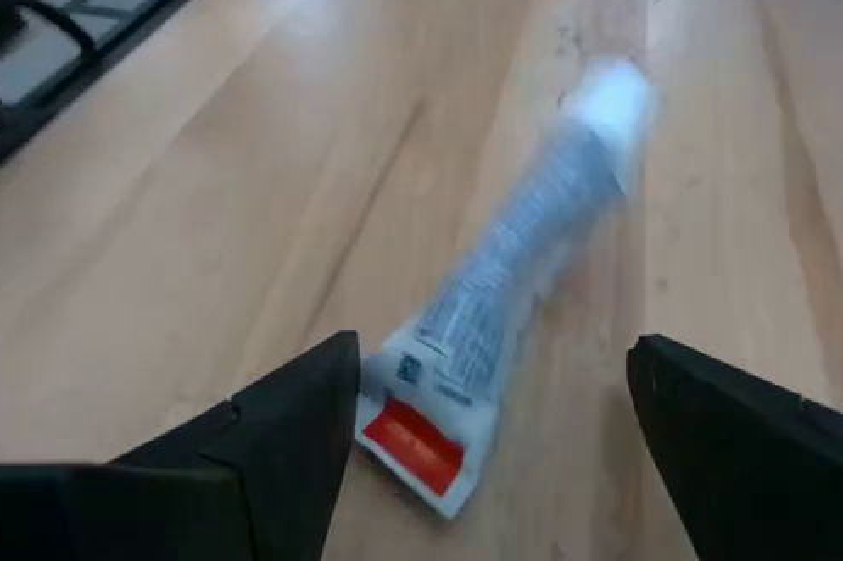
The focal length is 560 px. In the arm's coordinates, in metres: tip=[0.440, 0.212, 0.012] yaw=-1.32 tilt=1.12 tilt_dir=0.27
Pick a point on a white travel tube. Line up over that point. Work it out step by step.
White travel tube: at (513, 282)
Where the gripper would land: (495, 355)
Error right in the picture ≈ 0.004 m
Error up in the picture ≈ 0.015 m
Picture right, in the arm's axes = (cos(yaw), sin(yaw)) = (cos(-1.32), sin(-1.32)) = (0.248, -0.969)
Picture up, in the arm's axes = (-sin(yaw), cos(yaw)) = (0.969, 0.248)
Move = error right * picture right + error up * picture up = 0.004 * (0.248, -0.969) + 0.015 * (0.969, 0.248) = (0.016, 0.000) m
Goal = tip + move = (0.440, 0.212) + (0.016, 0.000) = (0.456, 0.212) m
Distance to move = sqrt(0.016^2 + 0.000^2) = 0.016 m
Already lined up (within 0.02 m)? 0.016 < 0.02, so yes
